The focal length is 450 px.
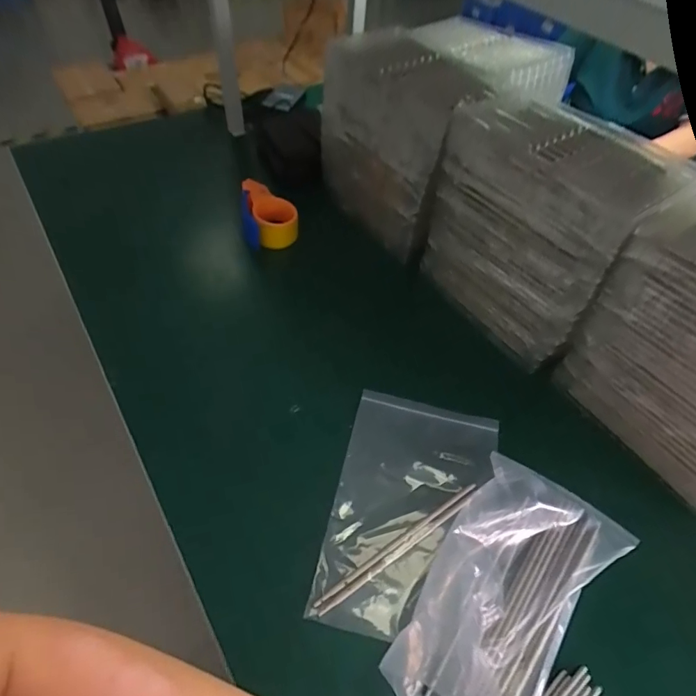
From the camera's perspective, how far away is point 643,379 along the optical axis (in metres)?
0.528

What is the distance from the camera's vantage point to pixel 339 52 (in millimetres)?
751

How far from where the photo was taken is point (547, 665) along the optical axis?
44.3 cm

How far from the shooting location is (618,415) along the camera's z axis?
0.600 meters

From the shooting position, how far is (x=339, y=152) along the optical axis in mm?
774

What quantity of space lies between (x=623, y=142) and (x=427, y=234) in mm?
293

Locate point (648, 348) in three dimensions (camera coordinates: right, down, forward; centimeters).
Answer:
(35.5, 0.1, 51.9)

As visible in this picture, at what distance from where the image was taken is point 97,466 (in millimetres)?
1514

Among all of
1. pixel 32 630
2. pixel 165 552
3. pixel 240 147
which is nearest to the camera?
pixel 32 630

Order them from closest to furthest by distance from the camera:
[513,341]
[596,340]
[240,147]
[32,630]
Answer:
[32,630]
[596,340]
[513,341]
[240,147]

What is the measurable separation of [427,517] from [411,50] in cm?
65.0

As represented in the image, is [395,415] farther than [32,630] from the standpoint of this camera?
Yes

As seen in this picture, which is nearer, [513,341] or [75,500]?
[513,341]

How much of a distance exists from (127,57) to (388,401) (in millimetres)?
1218

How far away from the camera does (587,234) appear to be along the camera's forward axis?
503 mm

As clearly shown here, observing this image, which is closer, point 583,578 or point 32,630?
point 32,630

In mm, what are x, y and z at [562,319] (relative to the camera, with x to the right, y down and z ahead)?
(282, -37, 579)

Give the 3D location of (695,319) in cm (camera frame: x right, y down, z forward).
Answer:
(35.9, -3.0, 45.3)

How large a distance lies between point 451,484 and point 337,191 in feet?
1.787

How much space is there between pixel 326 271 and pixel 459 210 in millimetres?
379

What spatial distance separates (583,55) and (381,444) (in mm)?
1045

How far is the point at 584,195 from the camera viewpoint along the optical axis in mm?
494

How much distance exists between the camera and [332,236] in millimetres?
891
